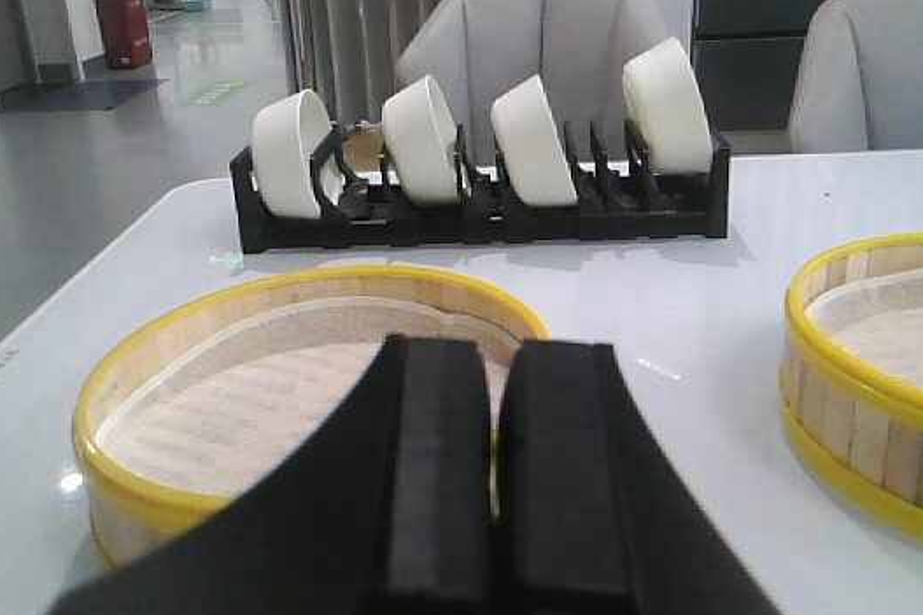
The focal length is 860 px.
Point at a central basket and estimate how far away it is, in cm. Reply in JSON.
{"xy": [212, 391], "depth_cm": 46.5}
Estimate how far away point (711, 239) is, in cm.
71.3
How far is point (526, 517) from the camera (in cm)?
8.0
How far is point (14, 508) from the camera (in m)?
0.419
